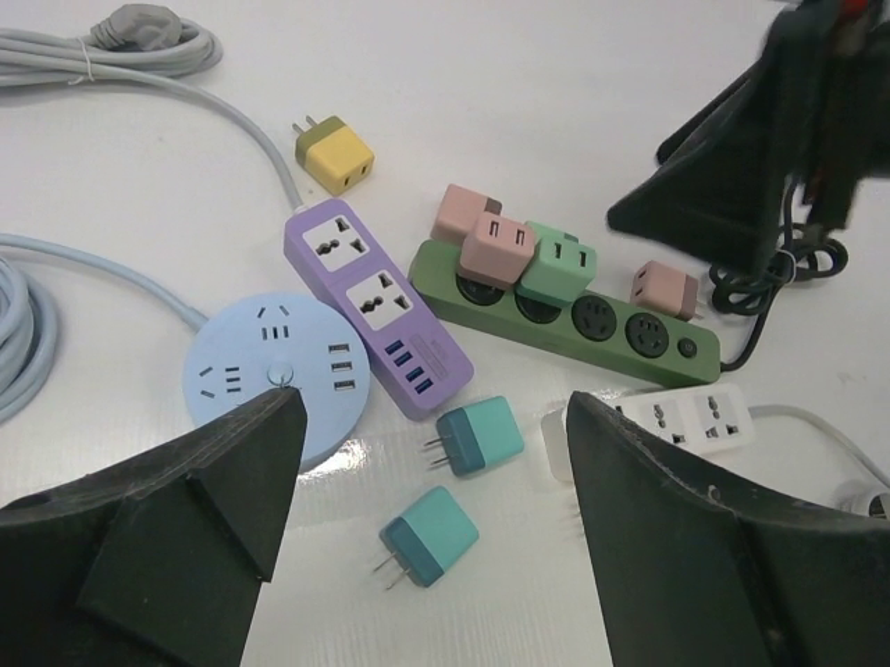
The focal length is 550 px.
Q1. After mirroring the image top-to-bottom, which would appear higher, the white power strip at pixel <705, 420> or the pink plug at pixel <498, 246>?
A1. The white power strip

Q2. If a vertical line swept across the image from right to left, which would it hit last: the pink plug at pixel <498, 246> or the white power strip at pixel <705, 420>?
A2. The pink plug

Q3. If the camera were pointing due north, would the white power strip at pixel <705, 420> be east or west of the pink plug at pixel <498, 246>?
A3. East

